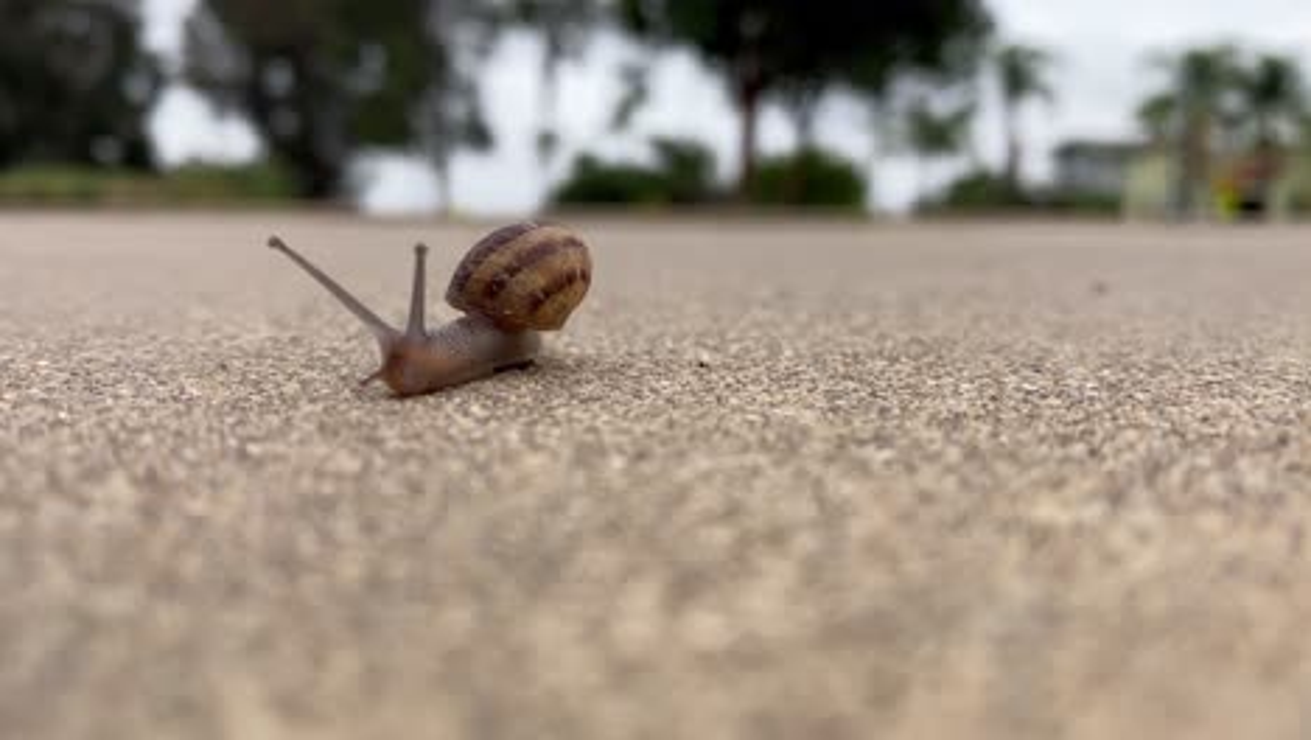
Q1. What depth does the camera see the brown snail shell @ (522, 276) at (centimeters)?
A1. It's roughly 30.3 centimeters from the lens.

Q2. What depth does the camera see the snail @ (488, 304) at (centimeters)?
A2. It's roughly 30.3 centimeters from the lens.

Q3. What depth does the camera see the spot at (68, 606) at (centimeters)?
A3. It's roughly 28.4 centimeters from the lens.

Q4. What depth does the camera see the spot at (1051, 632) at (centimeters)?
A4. It's roughly 28.3 centimeters from the lens.

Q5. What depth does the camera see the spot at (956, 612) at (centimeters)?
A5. It's roughly 28.4 centimeters from the lens.

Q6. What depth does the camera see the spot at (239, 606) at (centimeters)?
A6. It's roughly 28.4 centimeters from the lens.

